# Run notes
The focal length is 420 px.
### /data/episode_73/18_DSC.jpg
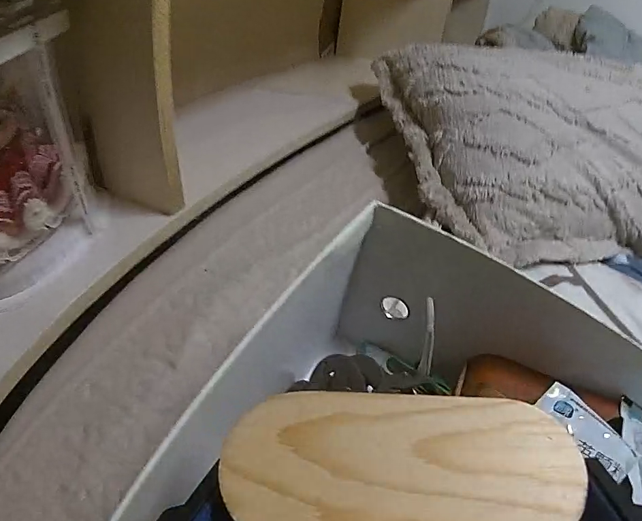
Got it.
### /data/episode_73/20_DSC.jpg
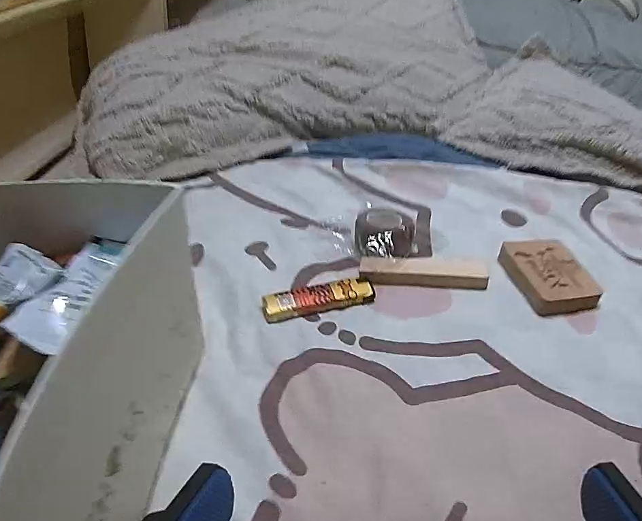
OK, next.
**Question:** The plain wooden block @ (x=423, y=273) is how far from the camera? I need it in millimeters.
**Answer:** ~302 mm

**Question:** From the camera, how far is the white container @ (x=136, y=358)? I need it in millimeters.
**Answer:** ~173 mm

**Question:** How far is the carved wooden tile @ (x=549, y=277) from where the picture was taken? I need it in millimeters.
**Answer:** ~285 mm

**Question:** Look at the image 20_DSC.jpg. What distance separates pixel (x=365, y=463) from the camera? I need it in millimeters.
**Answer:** ~193 mm

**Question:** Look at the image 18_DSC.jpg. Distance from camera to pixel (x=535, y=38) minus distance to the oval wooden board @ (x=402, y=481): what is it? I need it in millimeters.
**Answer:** ~556 mm

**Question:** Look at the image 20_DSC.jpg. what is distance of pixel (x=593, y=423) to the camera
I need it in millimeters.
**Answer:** ~193 mm

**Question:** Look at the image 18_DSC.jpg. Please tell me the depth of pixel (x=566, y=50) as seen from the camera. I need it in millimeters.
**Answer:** ~656 mm

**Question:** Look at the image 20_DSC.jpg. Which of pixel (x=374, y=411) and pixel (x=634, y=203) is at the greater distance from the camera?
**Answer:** pixel (x=634, y=203)

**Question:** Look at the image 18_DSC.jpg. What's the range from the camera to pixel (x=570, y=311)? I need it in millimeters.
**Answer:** ~197 mm

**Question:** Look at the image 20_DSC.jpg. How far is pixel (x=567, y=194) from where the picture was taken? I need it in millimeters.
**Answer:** ~377 mm

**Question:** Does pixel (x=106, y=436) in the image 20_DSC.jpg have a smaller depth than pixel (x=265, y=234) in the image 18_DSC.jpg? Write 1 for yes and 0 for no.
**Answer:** 1

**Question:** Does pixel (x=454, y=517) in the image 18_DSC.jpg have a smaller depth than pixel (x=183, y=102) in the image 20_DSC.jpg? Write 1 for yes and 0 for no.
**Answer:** 1

